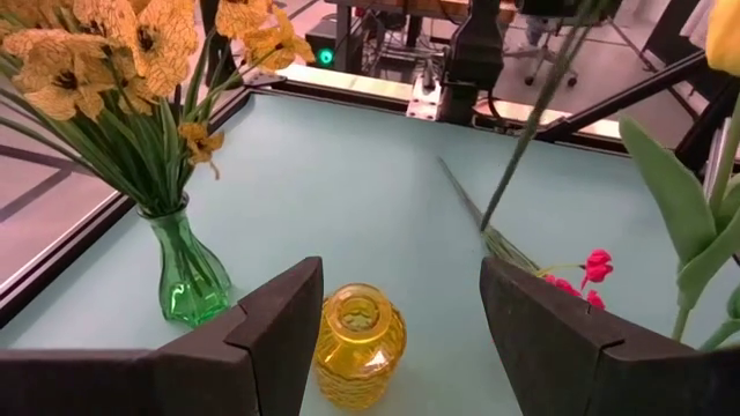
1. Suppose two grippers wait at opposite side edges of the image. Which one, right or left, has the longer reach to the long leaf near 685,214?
Left.
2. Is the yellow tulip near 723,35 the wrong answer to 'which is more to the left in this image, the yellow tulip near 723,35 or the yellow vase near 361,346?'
Yes.
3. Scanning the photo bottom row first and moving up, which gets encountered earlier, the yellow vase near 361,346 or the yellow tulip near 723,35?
The yellow vase.
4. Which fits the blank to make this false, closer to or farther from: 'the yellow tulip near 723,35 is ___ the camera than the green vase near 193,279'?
Farther from.
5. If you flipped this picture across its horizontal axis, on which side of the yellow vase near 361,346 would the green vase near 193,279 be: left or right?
Left.
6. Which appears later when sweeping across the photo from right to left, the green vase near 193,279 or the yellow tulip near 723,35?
The green vase.
